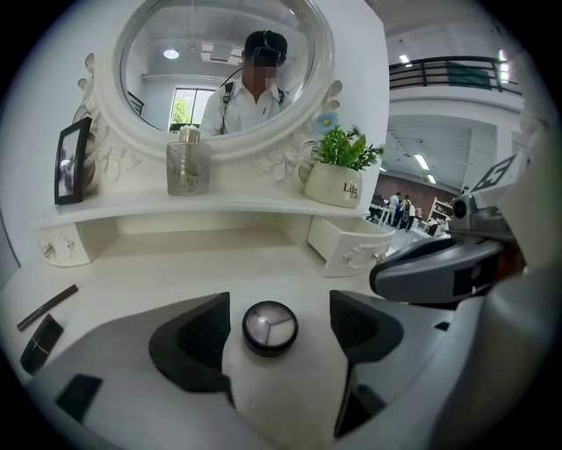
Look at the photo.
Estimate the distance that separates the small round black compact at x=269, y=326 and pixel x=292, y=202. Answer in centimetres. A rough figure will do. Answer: 18 centimetres
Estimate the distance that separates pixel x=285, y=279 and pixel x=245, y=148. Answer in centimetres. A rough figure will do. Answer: 24 centimetres
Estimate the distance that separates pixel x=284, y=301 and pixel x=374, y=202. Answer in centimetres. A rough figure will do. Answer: 549 centimetres
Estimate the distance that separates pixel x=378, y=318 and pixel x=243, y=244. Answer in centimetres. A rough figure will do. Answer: 23 centimetres
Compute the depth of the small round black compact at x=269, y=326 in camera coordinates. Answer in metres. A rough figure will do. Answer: 0.10 metres
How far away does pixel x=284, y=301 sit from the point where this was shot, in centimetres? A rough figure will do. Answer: 15 centimetres
